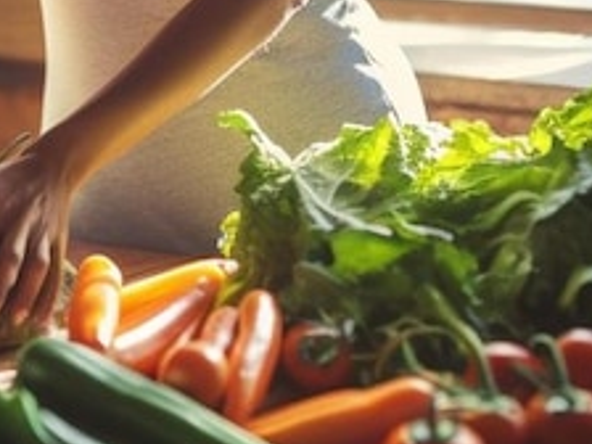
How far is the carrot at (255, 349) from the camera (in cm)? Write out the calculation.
Edges: (267, 292), (239, 424)
Real size ~ 8.5 cm
Apparent size = sqrt((267 - 239)**2 + (424 - 292)**2) = 135 px
Focal length ~ 2650 px
Distance from the camera = focal length * real size / apparent size = 2650 * 8.5 / 135 = 166.9 cm
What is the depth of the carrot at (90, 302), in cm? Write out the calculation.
Edges: (108, 256), (86, 346)
Real size ~ 6.1 cm
Apparent size = sqrt((108 - 86)**2 + (346 - 256)**2) = 93 px
Distance from the camera = focal length * real size / apparent size = 2650 * 6.1 / 93 = 173.8 cm
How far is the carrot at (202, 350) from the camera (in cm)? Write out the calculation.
Edges: (228, 304), (208, 406)
Real size ~ 6.4 cm
Apparent size = sqrt((228 - 208)**2 + (406 - 304)**2) = 104 px
Distance from the camera = focal length * real size / apparent size = 2650 * 6.4 / 104 = 163.1 cm
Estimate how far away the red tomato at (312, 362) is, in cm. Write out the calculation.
Edges: (311, 321), (311, 394)
Real size ~ 4.6 cm
Apparent size = 394 - 321 = 73 px
Distance from the camera = focal length * real size / apparent size = 2650 * 4.6 / 73 = 167.0 cm
